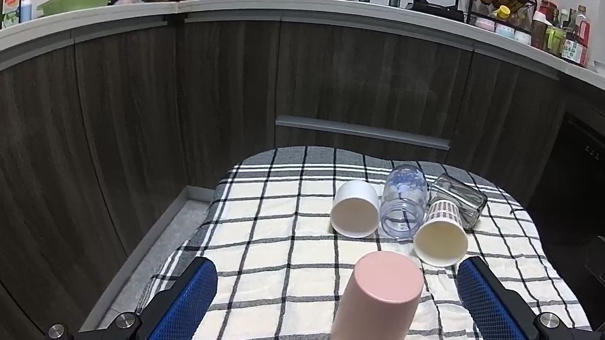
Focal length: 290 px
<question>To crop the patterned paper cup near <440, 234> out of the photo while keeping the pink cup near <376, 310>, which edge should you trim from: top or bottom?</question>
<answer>top</answer>
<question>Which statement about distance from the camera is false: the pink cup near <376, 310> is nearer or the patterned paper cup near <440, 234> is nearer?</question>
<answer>the patterned paper cup is nearer</answer>
